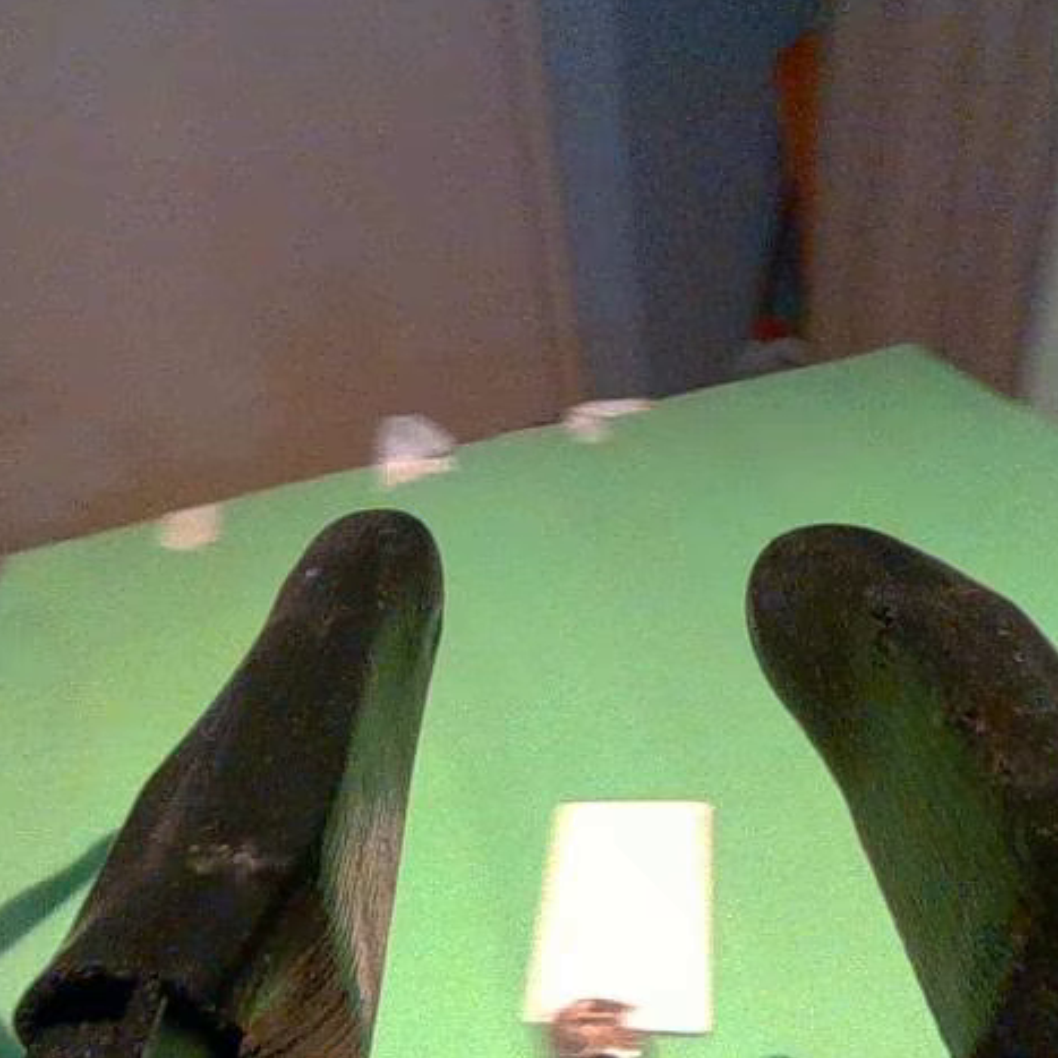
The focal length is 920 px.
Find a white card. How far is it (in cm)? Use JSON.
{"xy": [621, 911], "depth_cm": 27.8}
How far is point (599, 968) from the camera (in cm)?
26.6
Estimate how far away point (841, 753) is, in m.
0.09
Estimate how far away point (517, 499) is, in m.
0.50
